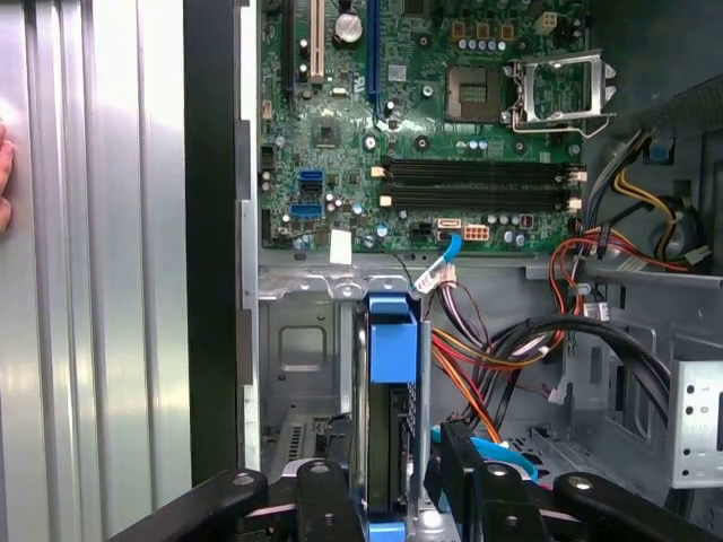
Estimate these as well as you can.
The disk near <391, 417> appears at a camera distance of 20.5 cm.
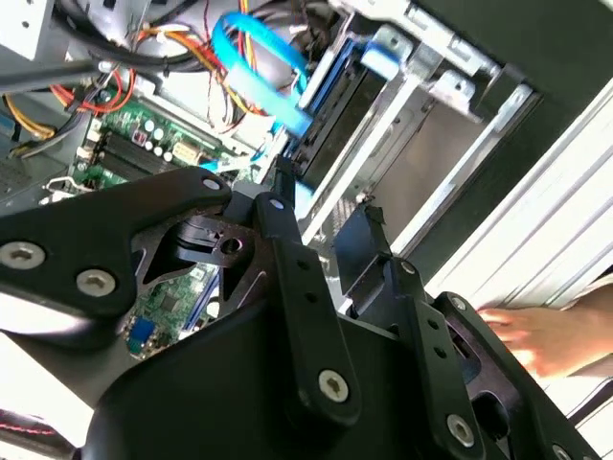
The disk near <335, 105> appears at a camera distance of 18.2 cm.
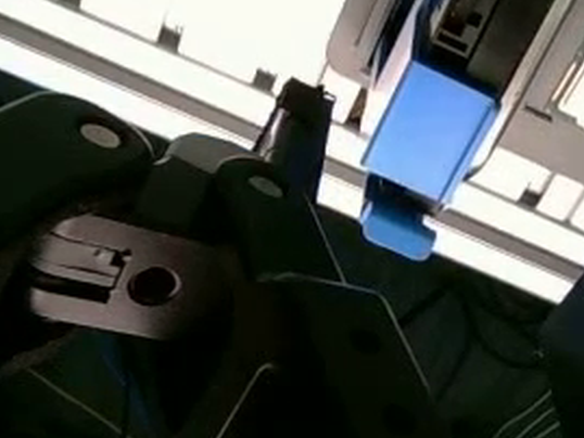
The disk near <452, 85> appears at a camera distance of 17.5 cm.
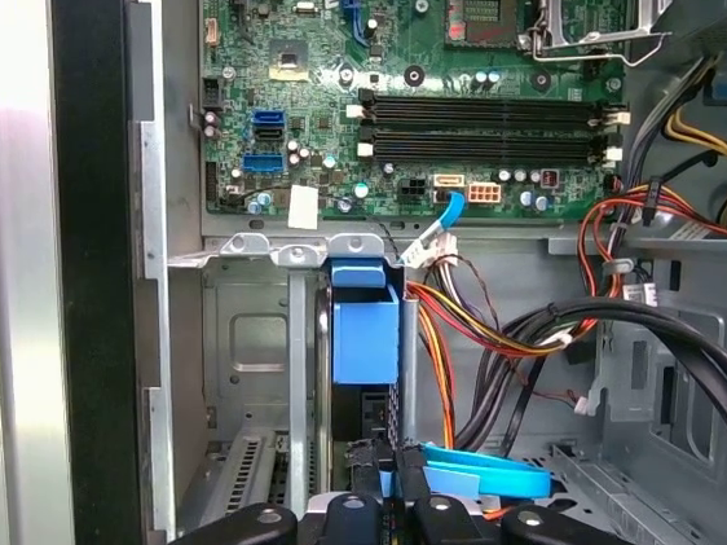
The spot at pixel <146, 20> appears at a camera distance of 14.2 cm.
